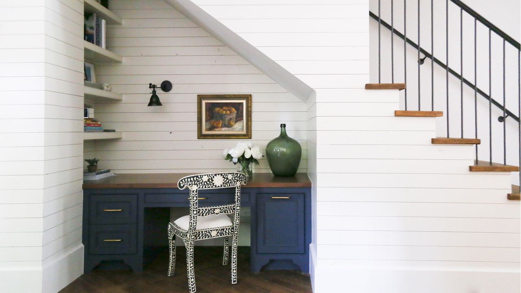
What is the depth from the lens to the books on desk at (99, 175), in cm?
290.2
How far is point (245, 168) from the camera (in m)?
3.045
